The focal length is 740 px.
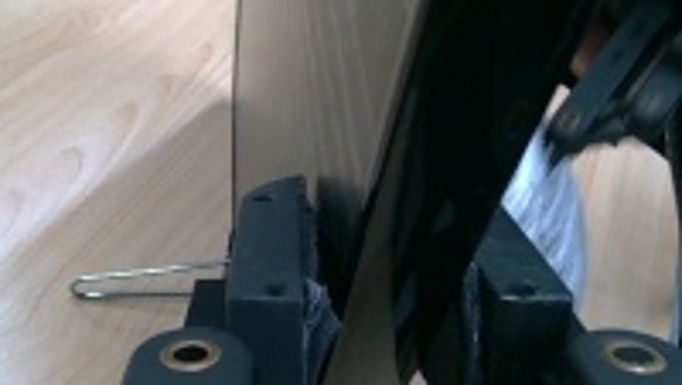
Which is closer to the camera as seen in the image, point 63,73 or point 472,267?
point 472,267

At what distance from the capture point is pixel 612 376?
0.072m

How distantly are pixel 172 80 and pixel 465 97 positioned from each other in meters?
0.380

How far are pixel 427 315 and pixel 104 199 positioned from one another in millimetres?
294

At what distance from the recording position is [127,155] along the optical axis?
0.375 metres

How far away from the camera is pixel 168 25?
0.456m

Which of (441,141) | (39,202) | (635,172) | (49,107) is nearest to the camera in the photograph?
(441,141)

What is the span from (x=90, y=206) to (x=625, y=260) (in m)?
0.365

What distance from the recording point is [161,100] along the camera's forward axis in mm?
411

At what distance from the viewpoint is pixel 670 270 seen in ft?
1.784

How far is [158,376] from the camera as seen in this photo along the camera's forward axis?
0.070 m

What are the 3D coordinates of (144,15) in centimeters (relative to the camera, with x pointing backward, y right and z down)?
(-45.2, -12.1, -10.8)

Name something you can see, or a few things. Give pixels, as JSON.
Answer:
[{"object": "thin metal wire clip", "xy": [134, 284]}, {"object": "board", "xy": [335, 45]}]

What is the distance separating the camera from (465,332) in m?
0.081

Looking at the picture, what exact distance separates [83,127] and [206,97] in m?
0.081

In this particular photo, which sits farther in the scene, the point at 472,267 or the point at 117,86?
the point at 117,86

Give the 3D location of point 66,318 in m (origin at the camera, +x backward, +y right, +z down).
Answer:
(-0.303, -0.116, 0.053)

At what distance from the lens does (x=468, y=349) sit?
80 millimetres
